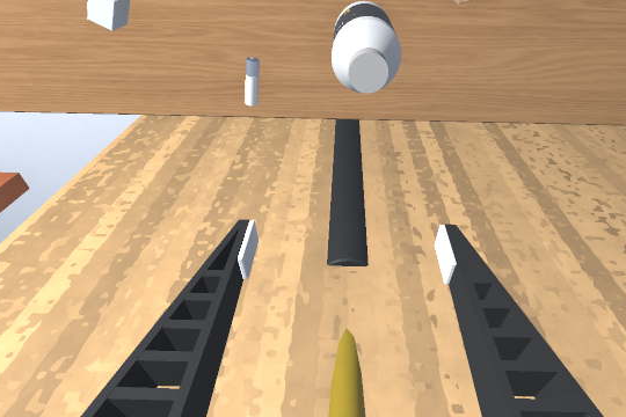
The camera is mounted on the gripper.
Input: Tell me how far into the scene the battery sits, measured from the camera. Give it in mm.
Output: About 371 mm.
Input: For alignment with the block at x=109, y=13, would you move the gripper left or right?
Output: Left.
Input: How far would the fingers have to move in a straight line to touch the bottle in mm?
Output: About 180 mm.
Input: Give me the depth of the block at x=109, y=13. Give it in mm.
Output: About 317 mm.
